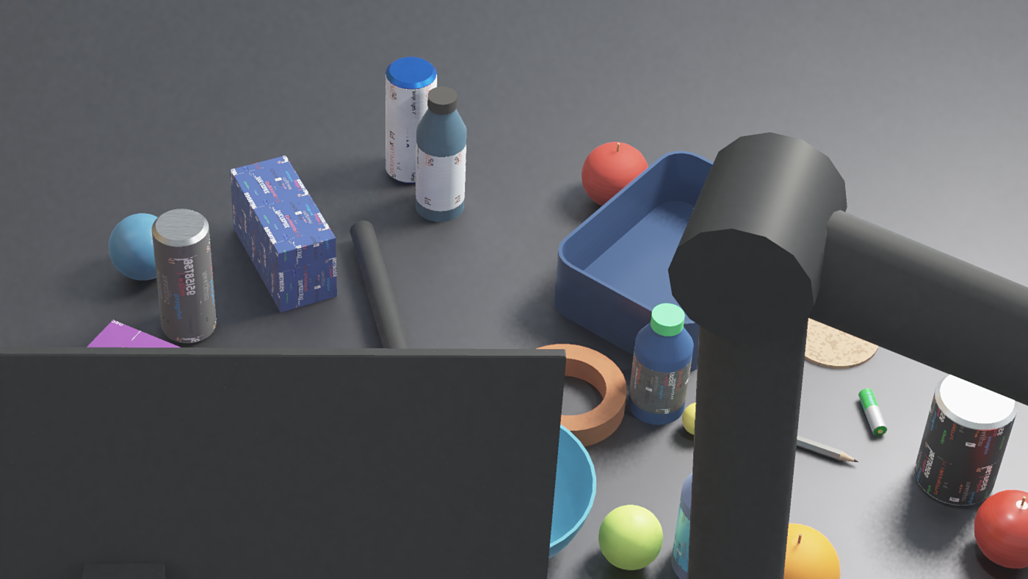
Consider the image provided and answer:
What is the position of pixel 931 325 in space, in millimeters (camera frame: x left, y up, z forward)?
(-234, -20, 1126)

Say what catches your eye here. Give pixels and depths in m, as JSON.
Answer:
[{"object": "ball", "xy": [630, 537], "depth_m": 1.738}]

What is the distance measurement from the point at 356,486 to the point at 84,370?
8.00 inches

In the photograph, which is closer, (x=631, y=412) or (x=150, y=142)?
(x=631, y=412)

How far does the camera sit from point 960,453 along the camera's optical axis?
179.8 centimetres

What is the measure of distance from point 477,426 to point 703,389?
185 mm

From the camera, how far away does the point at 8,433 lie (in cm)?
130.9

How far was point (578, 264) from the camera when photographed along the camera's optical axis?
2039 mm

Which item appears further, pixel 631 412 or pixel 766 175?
pixel 631 412

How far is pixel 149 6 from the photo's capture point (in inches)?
93.03

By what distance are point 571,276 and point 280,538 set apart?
64.3 cm

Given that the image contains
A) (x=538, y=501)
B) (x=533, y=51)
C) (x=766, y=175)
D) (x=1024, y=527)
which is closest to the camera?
(x=766, y=175)

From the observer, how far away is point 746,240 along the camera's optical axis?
3.551ft

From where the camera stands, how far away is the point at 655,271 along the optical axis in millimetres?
2059

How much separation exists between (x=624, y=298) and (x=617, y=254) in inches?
5.80

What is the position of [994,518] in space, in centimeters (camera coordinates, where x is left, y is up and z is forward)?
(-42.2, -20.1, 176.5)

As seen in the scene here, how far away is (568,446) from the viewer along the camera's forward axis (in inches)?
71.08

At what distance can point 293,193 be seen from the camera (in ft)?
6.581
